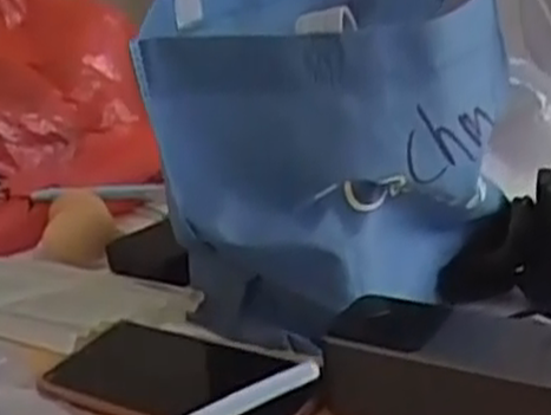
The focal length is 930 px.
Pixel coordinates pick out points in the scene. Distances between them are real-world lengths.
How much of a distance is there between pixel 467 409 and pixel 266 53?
20.1cm

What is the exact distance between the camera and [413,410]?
457 mm

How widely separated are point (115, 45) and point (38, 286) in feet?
1.306

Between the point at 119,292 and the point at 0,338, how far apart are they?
8.5 cm

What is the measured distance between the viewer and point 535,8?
1.678 ft

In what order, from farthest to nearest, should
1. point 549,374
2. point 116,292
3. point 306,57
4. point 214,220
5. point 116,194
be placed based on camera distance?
point 116,194
point 116,292
point 214,220
point 306,57
point 549,374

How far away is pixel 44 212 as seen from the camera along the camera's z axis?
0.781 meters

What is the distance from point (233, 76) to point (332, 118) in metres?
0.056

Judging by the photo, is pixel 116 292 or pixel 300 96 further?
pixel 116 292

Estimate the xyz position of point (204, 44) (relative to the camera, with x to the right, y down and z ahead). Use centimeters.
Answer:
(-3.5, -8.2, 47.4)

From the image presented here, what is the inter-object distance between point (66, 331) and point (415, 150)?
0.271 meters

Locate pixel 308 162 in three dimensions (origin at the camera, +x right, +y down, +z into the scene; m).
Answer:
(0.018, -0.024, 0.512)

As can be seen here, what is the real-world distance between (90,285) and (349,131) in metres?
0.257

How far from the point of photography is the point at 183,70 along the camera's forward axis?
485mm

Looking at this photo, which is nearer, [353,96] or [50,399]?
[353,96]

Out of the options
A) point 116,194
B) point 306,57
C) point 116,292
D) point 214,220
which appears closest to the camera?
point 306,57

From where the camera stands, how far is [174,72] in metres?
0.488

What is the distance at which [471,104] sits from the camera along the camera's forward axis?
1.644 ft

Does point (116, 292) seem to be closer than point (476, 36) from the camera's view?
No

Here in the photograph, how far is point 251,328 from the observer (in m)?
0.587

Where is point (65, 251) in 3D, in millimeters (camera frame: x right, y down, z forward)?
(-171, 36, 761)

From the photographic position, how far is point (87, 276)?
2.212ft

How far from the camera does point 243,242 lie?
0.546 meters
